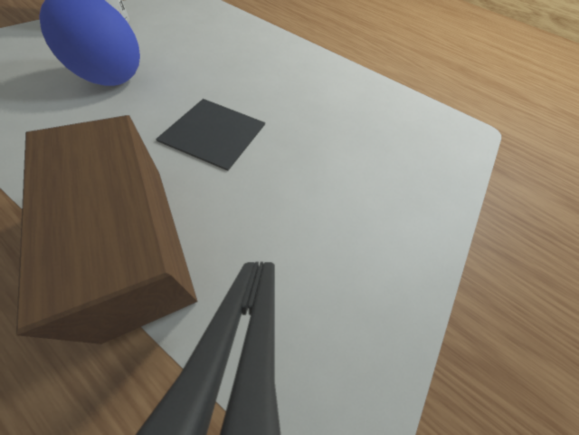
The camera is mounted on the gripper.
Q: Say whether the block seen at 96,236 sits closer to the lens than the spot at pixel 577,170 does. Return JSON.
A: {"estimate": true}
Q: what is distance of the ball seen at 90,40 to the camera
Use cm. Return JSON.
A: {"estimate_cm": 18}
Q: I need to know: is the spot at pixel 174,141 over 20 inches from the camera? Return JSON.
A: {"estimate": false}
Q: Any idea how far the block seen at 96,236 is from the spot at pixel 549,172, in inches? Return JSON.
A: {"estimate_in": 15}
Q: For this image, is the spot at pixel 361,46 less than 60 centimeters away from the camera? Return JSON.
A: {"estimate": true}
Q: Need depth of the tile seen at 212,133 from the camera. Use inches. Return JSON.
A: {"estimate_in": 8}
